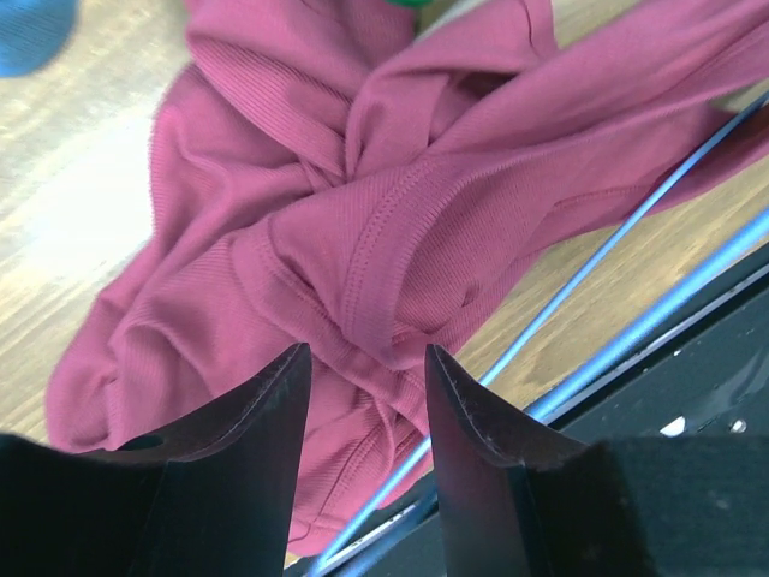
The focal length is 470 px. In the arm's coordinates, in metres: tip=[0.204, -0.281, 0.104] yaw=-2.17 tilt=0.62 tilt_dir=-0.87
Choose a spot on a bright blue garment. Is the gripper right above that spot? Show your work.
Bright blue garment: pixel (36, 27)
Where the gripper would land: (359, 332)
Gap right in the image ≈ -0.109 m
Gap up in the image ≈ 0.106 m
Image right, in the arm's axes = (cos(yaw), sin(yaw)) = (cos(-2.17), sin(-2.17)) = (-0.564, -0.826)
Image up, in the arm's axes = (-sin(yaw), cos(yaw)) = (0.826, -0.564)
Move = gap right × image right + gap up × image up = -0.109 × (-0.564, -0.826) + 0.106 × (0.826, -0.564) = (0.149, 0.030) m
Goal = tip + move = (0.204, -0.281) + (0.149, 0.030) = (0.353, -0.251) m
Length of the move = √(0.149² + 0.030²) = 0.152 m
Lined up (within 0.02 m)? 0.152 ≥ 0.02, so no
